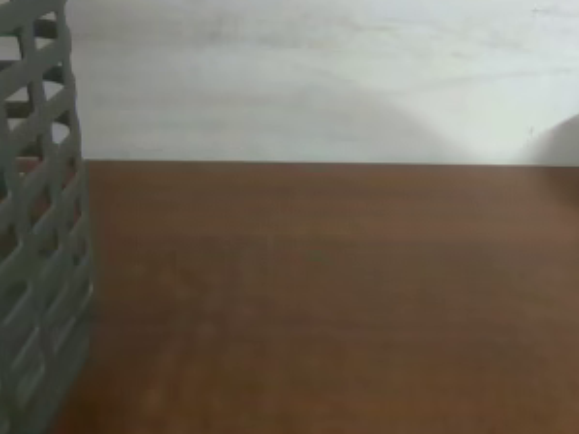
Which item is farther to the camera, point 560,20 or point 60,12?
point 560,20

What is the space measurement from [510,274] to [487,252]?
0.03 metres

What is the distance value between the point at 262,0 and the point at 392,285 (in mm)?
302

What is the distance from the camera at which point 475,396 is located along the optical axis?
0.32 m

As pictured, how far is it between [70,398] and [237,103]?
354 mm

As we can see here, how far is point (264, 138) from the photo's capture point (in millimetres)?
641

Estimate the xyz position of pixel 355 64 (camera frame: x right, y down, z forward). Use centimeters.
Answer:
(6.3, -14.2, 59.1)

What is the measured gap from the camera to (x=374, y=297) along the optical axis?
408 mm

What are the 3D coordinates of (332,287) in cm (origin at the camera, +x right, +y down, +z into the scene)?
(3.0, 4.8, 42.1)

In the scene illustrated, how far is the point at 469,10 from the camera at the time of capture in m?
0.55

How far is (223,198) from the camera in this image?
55.3cm

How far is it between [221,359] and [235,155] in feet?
1.06

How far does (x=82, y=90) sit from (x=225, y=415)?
425 millimetres

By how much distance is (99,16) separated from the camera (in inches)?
23.95

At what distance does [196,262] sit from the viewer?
1.514ft

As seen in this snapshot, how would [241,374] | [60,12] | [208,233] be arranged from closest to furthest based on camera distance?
[60,12]
[241,374]
[208,233]

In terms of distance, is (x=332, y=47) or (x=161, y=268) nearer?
(x=161, y=268)

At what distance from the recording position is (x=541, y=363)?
0.34m

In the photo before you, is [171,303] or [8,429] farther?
[171,303]

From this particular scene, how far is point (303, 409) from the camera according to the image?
326mm

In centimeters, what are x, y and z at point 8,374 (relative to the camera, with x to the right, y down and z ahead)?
(-11.1, 6.4, 26.5)

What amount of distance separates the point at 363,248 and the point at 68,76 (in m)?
0.24

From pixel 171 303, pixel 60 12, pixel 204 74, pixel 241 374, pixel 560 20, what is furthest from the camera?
pixel 204 74
